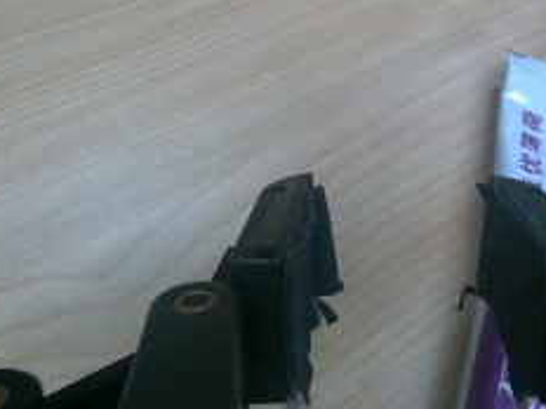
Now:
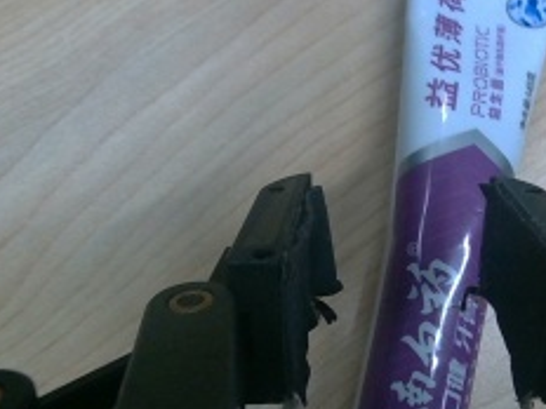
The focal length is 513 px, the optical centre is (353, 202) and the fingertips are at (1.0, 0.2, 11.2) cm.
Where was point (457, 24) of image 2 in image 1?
[537, 140]
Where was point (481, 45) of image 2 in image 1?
out of view
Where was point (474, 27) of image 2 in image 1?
out of view
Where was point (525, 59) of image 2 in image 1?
out of view
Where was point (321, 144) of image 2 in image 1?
[421, 225]
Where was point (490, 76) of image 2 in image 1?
out of view
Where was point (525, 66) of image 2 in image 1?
out of view
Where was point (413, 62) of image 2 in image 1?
[504, 163]
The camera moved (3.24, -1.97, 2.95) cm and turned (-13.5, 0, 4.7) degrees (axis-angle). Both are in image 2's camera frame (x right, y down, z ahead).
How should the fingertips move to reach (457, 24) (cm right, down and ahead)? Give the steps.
In image 1: (537, 140)
Lens distortion: small
Without the rotation = (537, 140) rotated by (13.5, 0, -4.7) degrees = (537, -5)
Disparity in x = 537 − 457 = 80 px
Pixels from centre = 537 − 353 = 184 px
Depth = (focal length × move right − pixels from centre × move ahead) / disparity = (513 × 3.24 − 184 × 2.95) / 80 = (1662.12 − 542.8) / 80 = 1119.32 / 80 = 14.0 cm
Right of the camera = (x − centre x) × depth / focal length = (457 − 353) × 14.0 / 513 = 2.8 cm
Down from the camera = (y − centre y) × depth / focal length = (24 − 202) × 14.0 / 513 = -4.9 cm
From the fingertips = (right, down, depth) − fingertips = (2.8, -4.9, 14.0) − (1.0, 0.2, 11.2) = (1.8, -5.1, 2.8) cm
Is that point where the fingertips would close? no
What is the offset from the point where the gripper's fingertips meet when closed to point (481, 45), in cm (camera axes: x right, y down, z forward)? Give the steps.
In image 1: out of view, so can't triangulate
Estimated depth ≈ 13.9 cm
Right of the camera = (x − centre x) × depth / focal length = (481 − 353) × 13.9 / 513 = 3.5 cm
Down from the camera = (y − centre y) × depth / focal length = (45 − 202) × 13.9 / 513 = -4.3 cm
From the fingertips = (right, down, depth) − fingertips = (3.5, -4.3, 13.9) − (1.0, 0.2, 11.2) = (2.5, -4.5, 2.7) cm
Is that point where the fingertips would close? no
